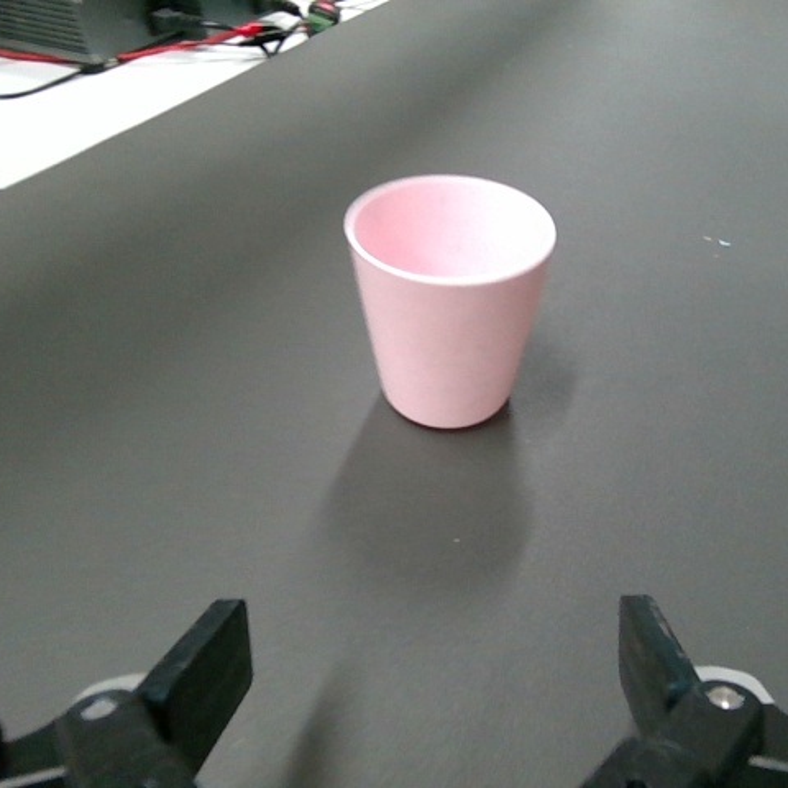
Prompt: How far forward of the tool tip is the cup at pixel x=448, y=296, along the tool axis? (Unit: centimeters)
Response: Close to 5.2 centimetres.

Prompt: The cup at pixel x=448, y=296: does the gripper go up or down in its camera picture to point straight at it?
Response: In the picture, up.

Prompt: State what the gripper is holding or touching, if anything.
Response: The gripper isn't holding anything, and its open fingers don't appear to be touching any object.

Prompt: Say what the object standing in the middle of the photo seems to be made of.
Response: It seems to be made of smooth, matte plastic, though it could be another material such as ceramic.

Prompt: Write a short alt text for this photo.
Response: An empty pink cup stands on a dark grey surface in front of an open black gripper, with cables and equipment in the far corner.

